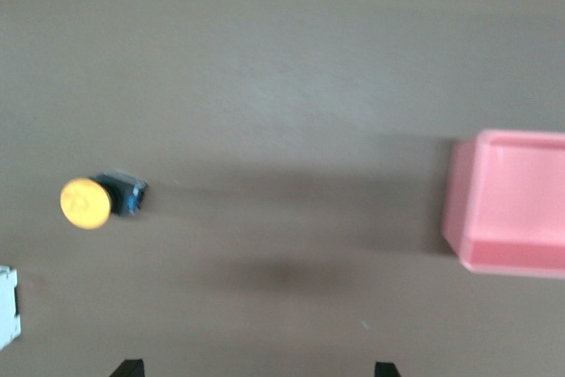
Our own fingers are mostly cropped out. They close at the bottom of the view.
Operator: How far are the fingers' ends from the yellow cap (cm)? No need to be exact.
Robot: It measures 22 centimetres.
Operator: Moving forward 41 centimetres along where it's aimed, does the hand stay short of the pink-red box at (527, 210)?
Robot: no
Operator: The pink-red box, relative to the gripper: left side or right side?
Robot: Looks like right.
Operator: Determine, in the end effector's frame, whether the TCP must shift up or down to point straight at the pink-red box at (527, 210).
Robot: It's up.
